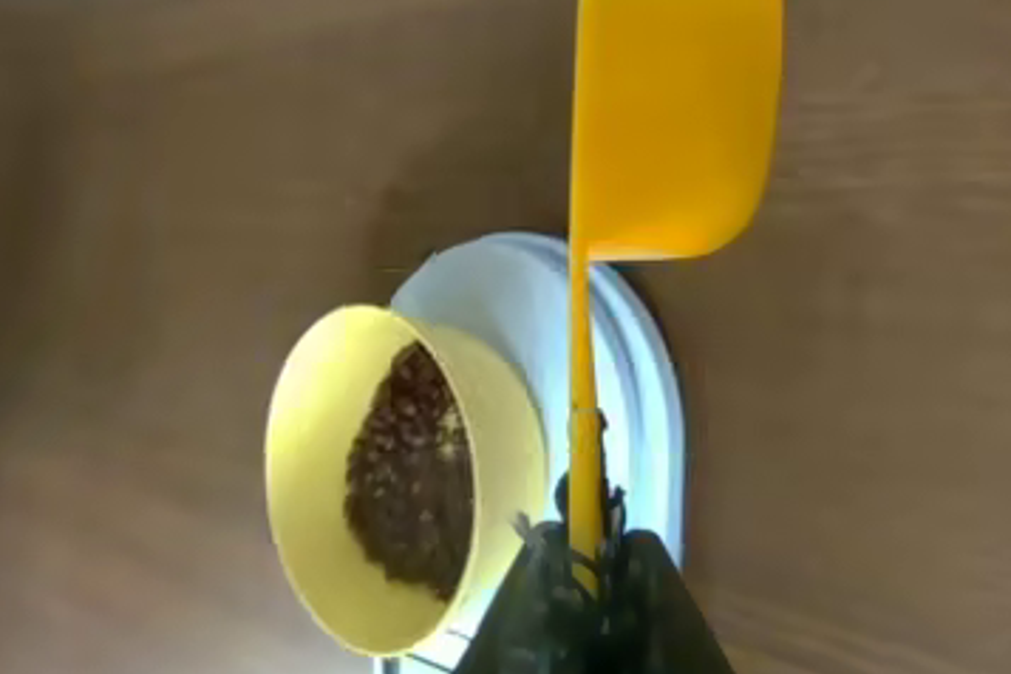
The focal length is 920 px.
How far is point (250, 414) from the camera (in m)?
0.510
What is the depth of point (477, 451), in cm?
29.2
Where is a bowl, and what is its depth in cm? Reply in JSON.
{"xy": [341, 480], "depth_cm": 35.9}
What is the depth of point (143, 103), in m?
0.608
